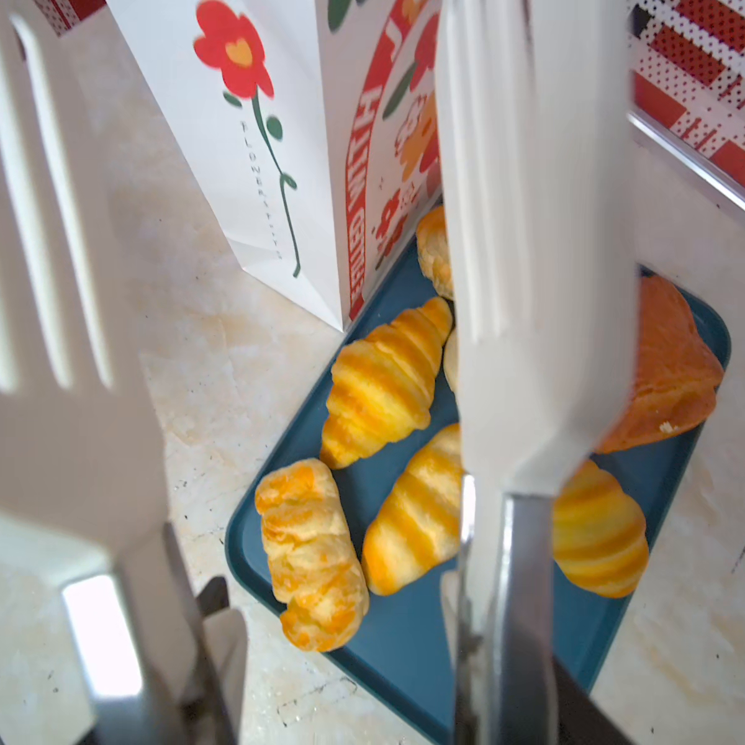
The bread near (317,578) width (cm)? Somewhere near 5.8cm.
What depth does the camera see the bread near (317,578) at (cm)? 27.1cm, roughly.
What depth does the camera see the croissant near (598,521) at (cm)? It's 27.5cm away.
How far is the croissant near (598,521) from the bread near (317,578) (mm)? Close to 188mm.
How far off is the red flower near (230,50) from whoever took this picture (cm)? Roughly 14.3cm.
